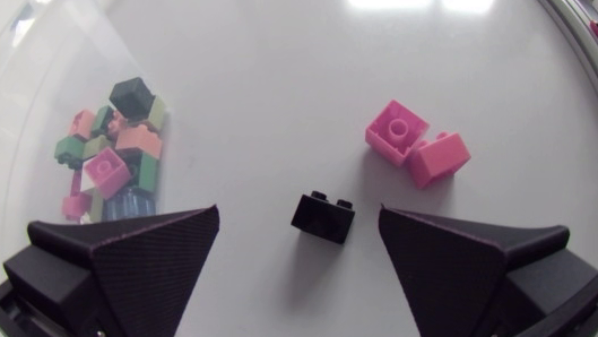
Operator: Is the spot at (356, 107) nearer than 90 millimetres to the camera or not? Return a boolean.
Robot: False
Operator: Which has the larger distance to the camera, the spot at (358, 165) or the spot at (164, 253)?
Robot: spot at (358, 165)
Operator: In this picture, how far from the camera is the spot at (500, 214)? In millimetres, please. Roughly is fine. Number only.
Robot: 141
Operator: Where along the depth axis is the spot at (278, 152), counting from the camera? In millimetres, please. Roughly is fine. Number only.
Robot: 191
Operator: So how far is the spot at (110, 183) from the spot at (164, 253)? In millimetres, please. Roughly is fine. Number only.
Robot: 114
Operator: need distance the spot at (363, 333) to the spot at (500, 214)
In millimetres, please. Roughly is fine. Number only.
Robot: 125
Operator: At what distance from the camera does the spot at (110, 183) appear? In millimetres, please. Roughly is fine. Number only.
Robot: 137
